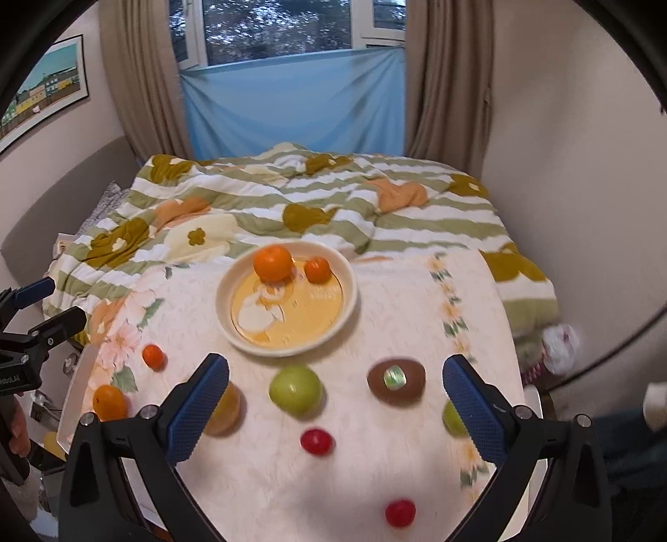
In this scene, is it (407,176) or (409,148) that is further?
(409,148)

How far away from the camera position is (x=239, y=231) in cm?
77.3

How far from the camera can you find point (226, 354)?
1.018 feet

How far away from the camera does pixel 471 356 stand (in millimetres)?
291

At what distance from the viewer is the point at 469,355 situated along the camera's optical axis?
293 mm

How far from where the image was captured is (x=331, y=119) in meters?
1.259

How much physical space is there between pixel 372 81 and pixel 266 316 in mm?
1404

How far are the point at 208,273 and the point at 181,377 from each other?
195 millimetres

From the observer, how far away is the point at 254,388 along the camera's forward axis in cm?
27.9

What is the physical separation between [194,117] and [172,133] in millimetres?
195

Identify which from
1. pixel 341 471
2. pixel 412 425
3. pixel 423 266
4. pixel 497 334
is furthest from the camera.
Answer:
pixel 423 266

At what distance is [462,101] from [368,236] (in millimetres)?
1006

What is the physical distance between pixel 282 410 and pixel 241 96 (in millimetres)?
1591

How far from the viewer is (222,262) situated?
0.699 metres

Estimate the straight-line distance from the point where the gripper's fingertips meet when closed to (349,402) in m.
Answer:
0.168

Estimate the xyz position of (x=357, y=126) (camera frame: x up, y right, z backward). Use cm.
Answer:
(92.5, 13.5, -128.3)

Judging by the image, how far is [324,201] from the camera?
885 mm

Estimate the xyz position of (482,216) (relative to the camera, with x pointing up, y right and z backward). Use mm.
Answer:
(243, 525, -775)

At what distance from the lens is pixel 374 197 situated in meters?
0.807

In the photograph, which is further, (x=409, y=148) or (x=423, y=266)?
(x=409, y=148)

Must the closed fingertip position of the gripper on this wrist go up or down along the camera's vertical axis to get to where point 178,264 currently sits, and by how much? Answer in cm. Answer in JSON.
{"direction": "up", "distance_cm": 7.7}

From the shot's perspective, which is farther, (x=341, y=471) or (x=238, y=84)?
(x=238, y=84)

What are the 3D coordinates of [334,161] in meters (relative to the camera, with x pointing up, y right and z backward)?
(0.587, 0.003, -1.122)

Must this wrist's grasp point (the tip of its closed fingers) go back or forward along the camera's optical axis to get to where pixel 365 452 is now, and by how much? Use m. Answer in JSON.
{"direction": "forward", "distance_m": 0.097}

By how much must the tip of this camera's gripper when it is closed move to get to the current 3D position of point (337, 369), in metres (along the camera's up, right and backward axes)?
(-0.064, 0.003, -0.165)

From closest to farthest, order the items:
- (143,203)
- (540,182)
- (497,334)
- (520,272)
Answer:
(497,334), (520,272), (540,182), (143,203)

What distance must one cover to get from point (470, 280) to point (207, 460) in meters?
0.447
